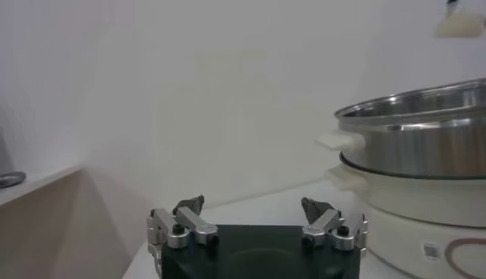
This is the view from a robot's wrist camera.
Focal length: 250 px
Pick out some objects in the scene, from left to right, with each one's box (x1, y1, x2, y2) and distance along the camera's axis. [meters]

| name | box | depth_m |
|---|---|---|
| silver metal lid | [0, 171, 27, 189] | 0.532 |
| stainless steel steamer pot | [317, 79, 486, 179] | 0.260 |
| white electric cooker | [317, 80, 486, 279] | 0.281 |

